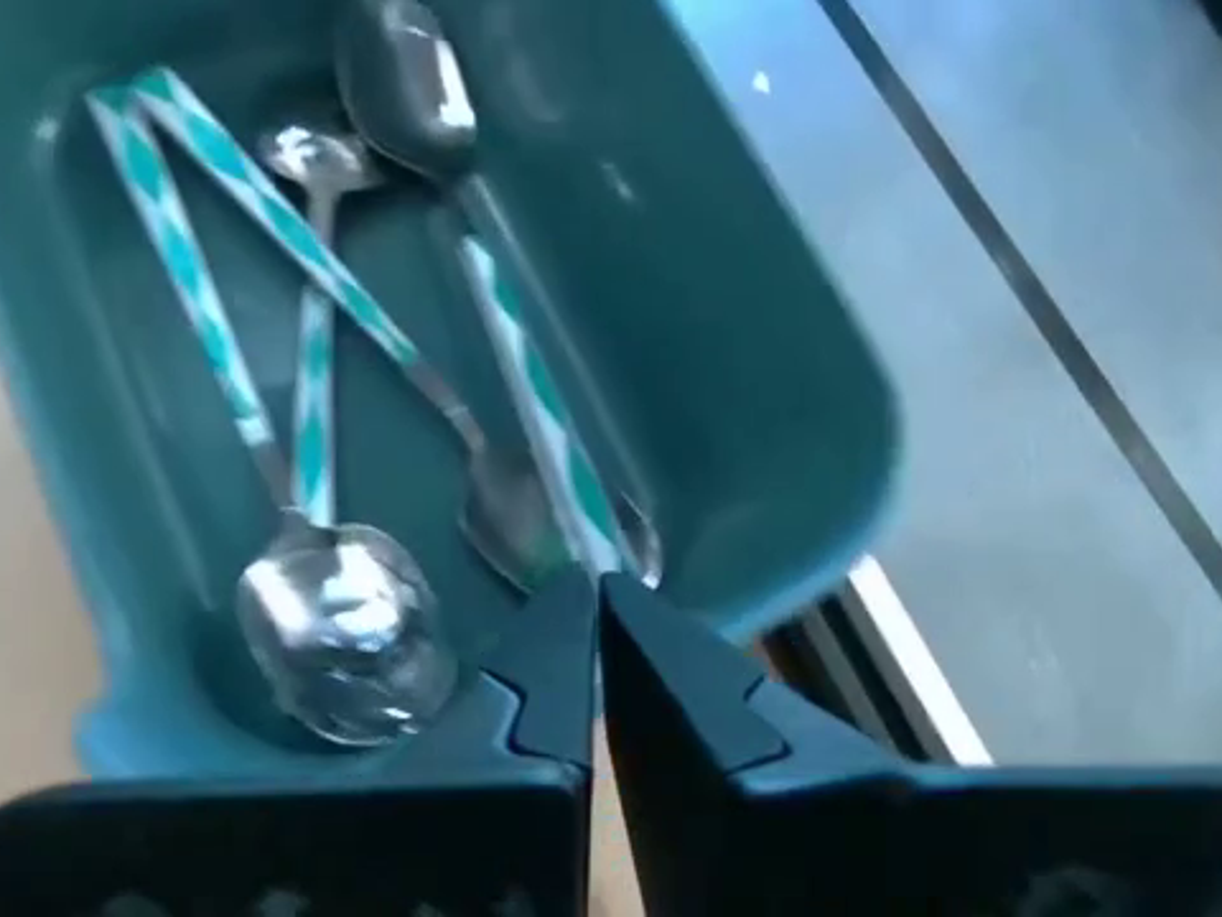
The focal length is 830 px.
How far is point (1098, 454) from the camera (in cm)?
79.6
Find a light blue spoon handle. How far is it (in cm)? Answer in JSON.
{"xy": [131, 143], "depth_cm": 19.0}
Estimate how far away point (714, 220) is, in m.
0.17
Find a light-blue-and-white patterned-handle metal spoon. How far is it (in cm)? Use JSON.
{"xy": [334, 599], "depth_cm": 15.8}
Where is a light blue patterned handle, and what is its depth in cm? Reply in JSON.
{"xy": [171, 103], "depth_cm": 19.4}
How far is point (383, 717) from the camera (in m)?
0.15
